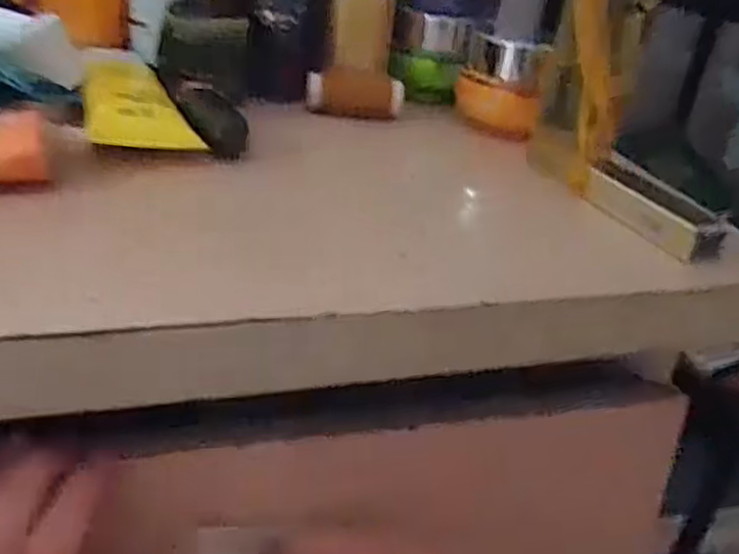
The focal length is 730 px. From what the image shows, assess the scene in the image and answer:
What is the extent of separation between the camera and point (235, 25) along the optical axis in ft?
1.355

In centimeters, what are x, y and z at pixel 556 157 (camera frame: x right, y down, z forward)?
(10.0, -6.4, 39.3)

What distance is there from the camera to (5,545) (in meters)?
0.225

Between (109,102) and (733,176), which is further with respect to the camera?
(733,176)

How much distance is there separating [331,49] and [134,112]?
0.468 feet

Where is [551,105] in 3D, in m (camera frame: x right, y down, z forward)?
(0.096, -0.090, 0.387)

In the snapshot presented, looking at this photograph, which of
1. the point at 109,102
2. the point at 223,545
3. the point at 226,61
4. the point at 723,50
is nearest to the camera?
the point at 223,545

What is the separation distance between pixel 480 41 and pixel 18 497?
33.2 centimetres

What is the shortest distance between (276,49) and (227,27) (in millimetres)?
31

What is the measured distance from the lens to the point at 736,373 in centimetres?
53.2

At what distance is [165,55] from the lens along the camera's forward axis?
1.323 ft

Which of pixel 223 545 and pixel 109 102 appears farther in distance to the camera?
pixel 109 102

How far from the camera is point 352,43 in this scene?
427mm

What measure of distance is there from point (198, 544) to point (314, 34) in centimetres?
28.9

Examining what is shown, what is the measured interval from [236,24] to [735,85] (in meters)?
0.537

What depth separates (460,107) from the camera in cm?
43.8

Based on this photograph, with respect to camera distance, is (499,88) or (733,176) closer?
(499,88)

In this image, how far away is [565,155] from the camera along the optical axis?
391mm

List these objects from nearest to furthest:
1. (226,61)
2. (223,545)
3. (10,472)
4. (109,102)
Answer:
(10,472) → (223,545) → (109,102) → (226,61)

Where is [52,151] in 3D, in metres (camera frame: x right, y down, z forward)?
(-0.128, -0.051, 0.287)

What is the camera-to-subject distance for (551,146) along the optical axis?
0.393 meters

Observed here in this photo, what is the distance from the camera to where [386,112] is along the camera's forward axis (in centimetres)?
42.9

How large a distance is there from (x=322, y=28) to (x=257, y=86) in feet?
0.168
